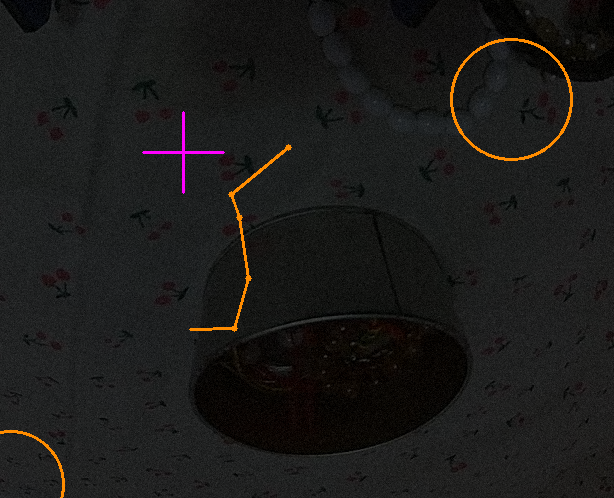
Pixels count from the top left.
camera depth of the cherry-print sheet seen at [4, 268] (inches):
6
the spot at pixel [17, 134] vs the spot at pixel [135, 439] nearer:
spot at pixel [17, 134]
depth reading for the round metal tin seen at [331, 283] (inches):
5
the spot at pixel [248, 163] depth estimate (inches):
5
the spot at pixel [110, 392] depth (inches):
8
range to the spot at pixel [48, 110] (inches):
4
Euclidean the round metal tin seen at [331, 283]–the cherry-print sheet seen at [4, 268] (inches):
5
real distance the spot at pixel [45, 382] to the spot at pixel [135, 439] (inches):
3
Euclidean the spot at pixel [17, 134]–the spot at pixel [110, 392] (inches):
6
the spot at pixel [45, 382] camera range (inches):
8
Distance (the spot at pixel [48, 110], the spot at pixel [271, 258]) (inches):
3
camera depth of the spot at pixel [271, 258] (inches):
6
